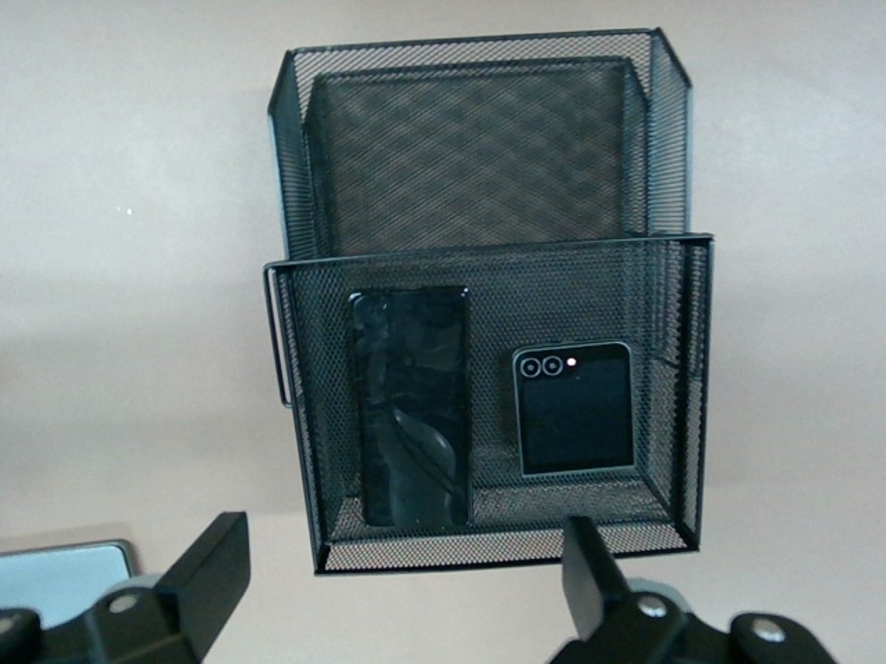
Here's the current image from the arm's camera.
From the camera's viewpoint, on which side of the squarish black phone at (x=575, y=407) is the slim phone at (x=409, y=422) located: left or right?
left

Suppose the picture is reflected across a vertical line. Would the squarish black phone at (x=575, y=407) then sit to the left or right of the slim phone at (x=409, y=422)?
left

